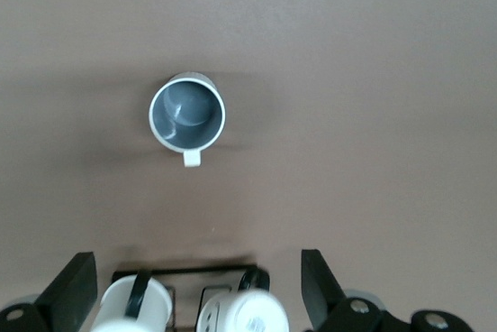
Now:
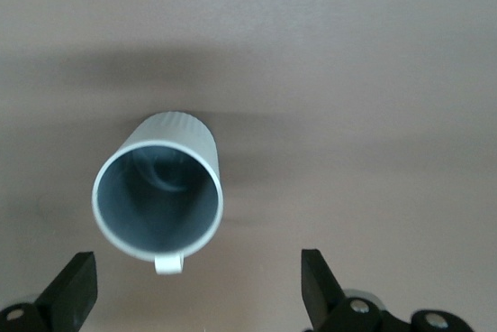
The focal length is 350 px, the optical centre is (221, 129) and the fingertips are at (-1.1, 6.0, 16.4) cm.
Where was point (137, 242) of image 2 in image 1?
[173, 143]
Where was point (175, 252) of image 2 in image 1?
[196, 147]
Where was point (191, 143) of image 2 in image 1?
[205, 81]
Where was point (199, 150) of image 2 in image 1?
[211, 85]
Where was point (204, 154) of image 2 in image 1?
[214, 88]
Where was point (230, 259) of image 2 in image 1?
[231, 174]
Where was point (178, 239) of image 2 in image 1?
[198, 142]
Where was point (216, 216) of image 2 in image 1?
[221, 123]
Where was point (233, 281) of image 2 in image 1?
[234, 191]
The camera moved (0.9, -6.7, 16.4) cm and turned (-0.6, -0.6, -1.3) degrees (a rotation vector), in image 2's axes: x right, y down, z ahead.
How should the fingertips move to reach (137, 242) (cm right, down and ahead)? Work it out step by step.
In image 1: (173, 143)
Lens distortion: small
Without the rotation = (173, 143) rotated by (0.6, 0.6, 1.3) degrees = (176, 138)
Shift in y = 138 − 242 = -104 px
Pixels from centre = 138 − 129 = 9 px
Depth = (focal length × move down − pixels from centre × move ahead) ÷ shift = (350 × (-6.7) − 9 × 16.4) ÷ (-104) = (-2345 − 147.6) ÷ (-104) = -2492.6 ÷ (-104) = 24.0 cm
Right of the camera = (x − centre x) × depth ÷ focal length = (137 − 221) × 24.0 ÷ 350 = -5.8 cm
Down from the camera = (y − centre y) × depth ÷ focal length = (242 − 129) × 24.0 ÷ 350 = 7.7 cm
Offset = (right, down, depth) − fingertips = (-5.8, 7.7, 24.0) − (-1.1, 6.0, 16.4) = (-4.7, 1.7, 7.6) cm
Between the fingers? no
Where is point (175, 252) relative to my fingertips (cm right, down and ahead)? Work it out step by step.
In image 1: (196, 147)
Lens distortion: small
Without the rotation = (196, 147) rotated by (0.6, 0.6, 1.3) degrees = (199, 143)
Shift in y = 143 − 252 = -109 px
Pixels from centre = 143 − 129 = 14 px
Depth = (focal length × move down − pixels from centre × move ahead) ÷ shift = (350 × (-6.7) − 14 × 16.4) ÷ (-109) = (-2345 − 229.6) ÷ (-109) = -2574.6 ÷ (-109) = 23.6 cm
Right of the camera = (x − centre x) × depth ÷ focal length = (175 − 221) × 23.6 ÷ 350 = -3.1 cm
Down from the camera = (y − centre y) × depth ÷ focal length = (252 − 129) × 23.6 ÷ 350 = 8.3 cm
Offset = (right, down, depth) − fingertips = (-3.1, 8.3, 23.6) − (-1.1, 6.0, 16.4) = (-2.0, 2.3, 7.2) cm
Between the fingers? no
